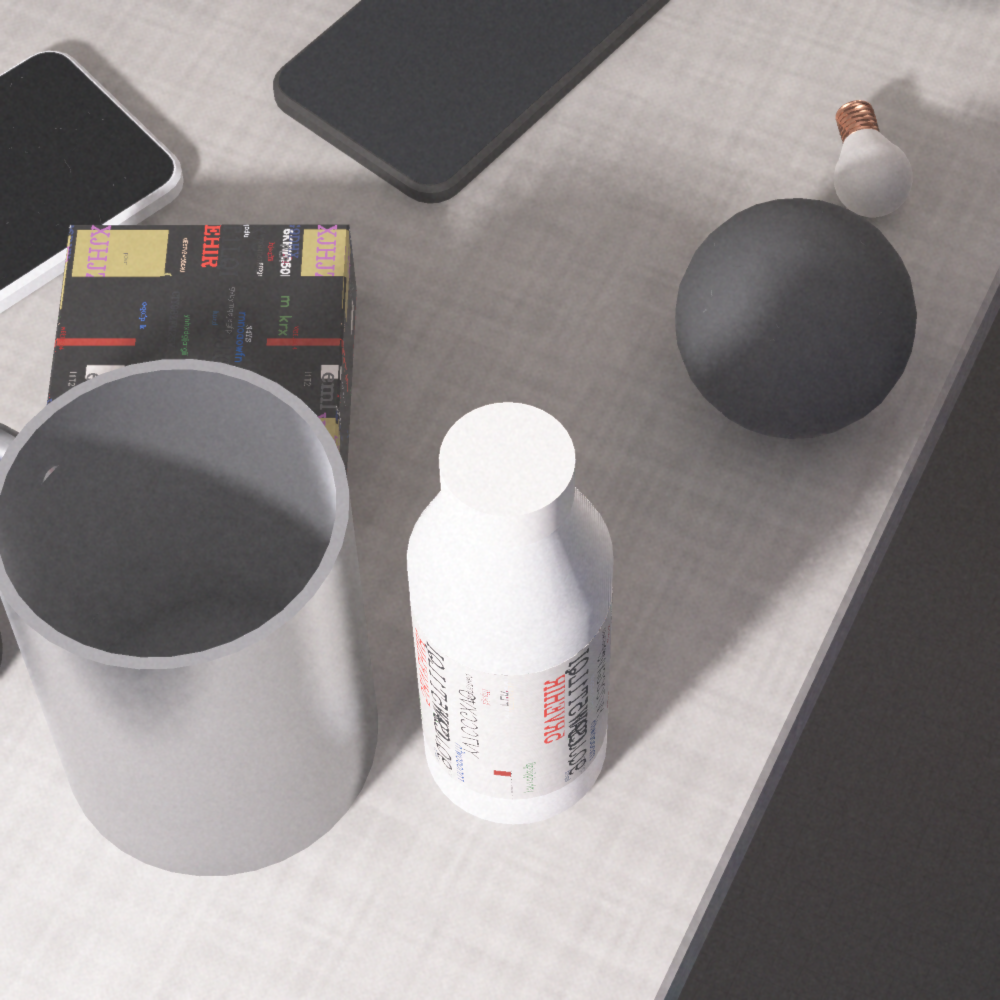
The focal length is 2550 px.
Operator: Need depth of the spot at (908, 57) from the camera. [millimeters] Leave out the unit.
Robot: 803
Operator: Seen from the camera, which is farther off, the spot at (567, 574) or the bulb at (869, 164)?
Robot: bulb at (869, 164)
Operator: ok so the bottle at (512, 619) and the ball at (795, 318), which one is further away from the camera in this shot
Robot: ball
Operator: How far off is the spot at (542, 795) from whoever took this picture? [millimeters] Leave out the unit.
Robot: 652
